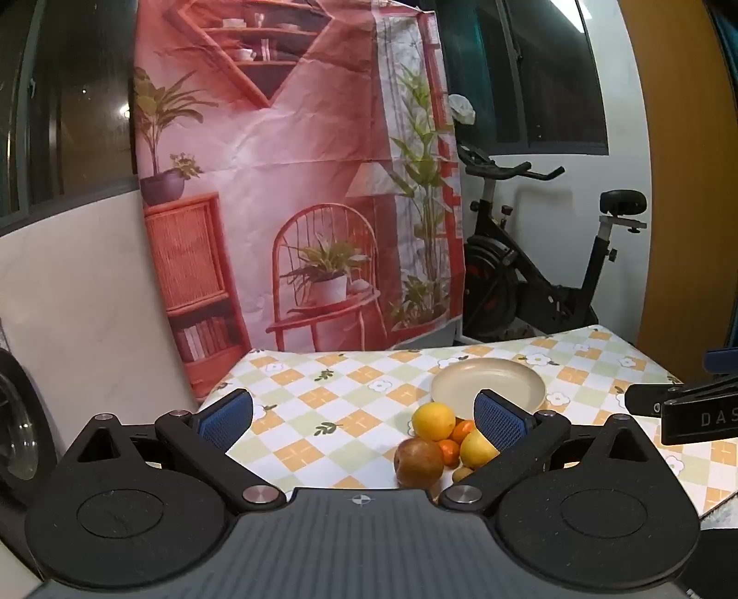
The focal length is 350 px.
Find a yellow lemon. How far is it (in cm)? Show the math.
Pixel: (434, 421)
Edges: (412, 415), (454, 427)
Apparent span = sqrt((454 - 412)**2 + (427 - 415)**2) = 44 px
Actual span ~ 6.0 cm
Distance = focal length * actual span / apparent span = 350 * 6.0 / 44 = 47.7 cm
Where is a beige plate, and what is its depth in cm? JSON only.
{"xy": [460, 381], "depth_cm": 59.0}
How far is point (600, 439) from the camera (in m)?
0.07
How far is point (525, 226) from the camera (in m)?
1.61
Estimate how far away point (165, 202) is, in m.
0.77
